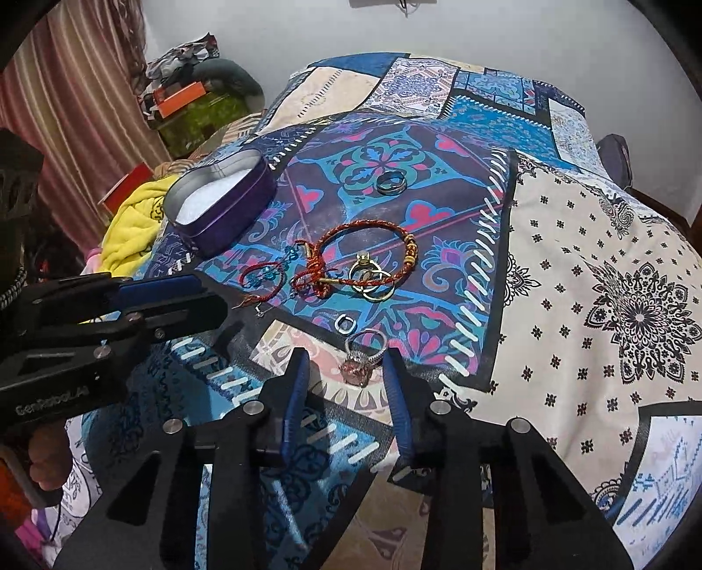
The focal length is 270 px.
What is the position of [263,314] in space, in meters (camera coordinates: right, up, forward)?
(-0.044, -0.014, 0.147)

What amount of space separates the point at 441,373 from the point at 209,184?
24.2 centimetres

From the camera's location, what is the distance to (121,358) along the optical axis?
0.226 feet

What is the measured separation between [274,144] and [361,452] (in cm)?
30.4

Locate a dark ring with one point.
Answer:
(391, 182)

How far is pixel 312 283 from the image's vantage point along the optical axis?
0.154m

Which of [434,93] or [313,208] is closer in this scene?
[313,208]

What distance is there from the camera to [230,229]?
7.28 inches

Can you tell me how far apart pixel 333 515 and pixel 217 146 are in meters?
1.169

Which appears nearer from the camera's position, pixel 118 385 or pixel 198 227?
pixel 118 385

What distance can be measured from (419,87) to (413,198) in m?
0.495

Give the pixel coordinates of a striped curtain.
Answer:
(66, 110)

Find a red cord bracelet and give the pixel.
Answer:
(364, 250)

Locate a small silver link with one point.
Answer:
(345, 323)

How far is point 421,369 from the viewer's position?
115mm

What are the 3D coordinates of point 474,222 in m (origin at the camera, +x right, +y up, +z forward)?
(0.088, 0.045, 0.162)

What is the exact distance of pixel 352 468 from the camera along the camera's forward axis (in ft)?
0.309

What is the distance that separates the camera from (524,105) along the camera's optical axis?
37.9 centimetres

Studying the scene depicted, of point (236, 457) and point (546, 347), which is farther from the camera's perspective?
point (546, 347)

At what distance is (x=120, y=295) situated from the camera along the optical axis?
11.1 centimetres

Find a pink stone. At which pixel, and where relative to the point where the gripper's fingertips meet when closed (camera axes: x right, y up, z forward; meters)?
(362, 360), offset (0.009, 0.004, -0.004)

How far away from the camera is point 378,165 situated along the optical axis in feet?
0.646
